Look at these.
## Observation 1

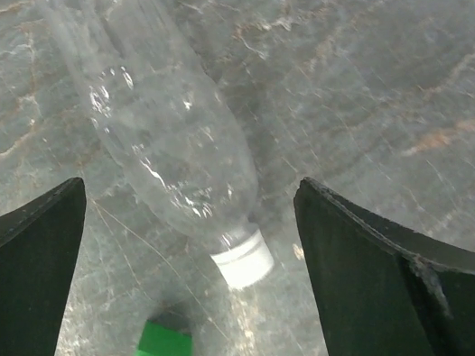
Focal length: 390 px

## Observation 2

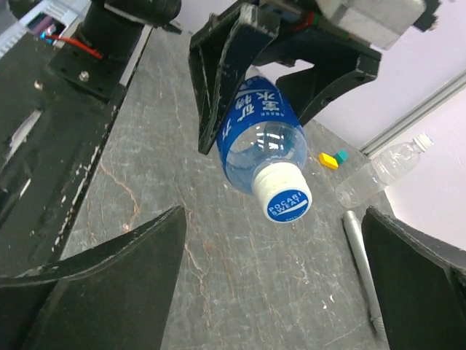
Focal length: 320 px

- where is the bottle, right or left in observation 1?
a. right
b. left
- b.
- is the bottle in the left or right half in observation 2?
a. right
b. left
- a.
